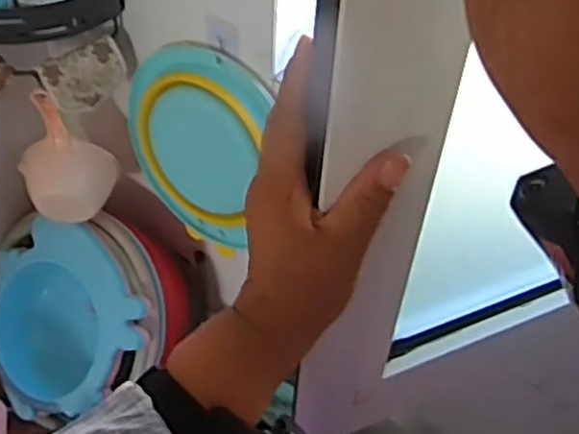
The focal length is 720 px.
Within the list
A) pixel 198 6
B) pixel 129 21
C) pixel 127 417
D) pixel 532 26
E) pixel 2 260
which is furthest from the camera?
pixel 2 260

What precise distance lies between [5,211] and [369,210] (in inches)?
43.36

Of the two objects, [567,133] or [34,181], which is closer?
[567,133]

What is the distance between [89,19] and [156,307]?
1.498ft

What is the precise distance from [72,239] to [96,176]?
11.5cm

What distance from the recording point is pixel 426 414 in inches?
47.37

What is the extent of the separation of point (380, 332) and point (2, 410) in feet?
3.011

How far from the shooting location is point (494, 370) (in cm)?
112.3

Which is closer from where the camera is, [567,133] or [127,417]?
[567,133]

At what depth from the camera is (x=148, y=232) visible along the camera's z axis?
4.289 feet

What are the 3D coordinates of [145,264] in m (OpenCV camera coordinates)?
(-0.237, 0.078, 1.191)

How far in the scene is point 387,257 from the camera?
0.436 m

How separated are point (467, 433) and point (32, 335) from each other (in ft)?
2.545

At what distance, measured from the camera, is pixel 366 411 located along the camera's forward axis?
530 mm

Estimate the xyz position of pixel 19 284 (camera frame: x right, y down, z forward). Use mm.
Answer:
(-472, 119, 1266)

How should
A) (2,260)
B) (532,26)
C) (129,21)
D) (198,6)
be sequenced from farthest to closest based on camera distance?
1. (2,260)
2. (129,21)
3. (198,6)
4. (532,26)

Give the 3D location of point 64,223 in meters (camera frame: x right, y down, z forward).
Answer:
(-0.362, 0.010, 1.166)

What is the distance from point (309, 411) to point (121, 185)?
33.48 inches

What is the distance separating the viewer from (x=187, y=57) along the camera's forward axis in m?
0.998

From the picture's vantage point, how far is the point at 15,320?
1275mm

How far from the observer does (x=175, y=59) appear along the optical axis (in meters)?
1.015

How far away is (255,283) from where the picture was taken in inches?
15.04

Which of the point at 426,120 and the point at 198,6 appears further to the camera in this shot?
the point at 198,6
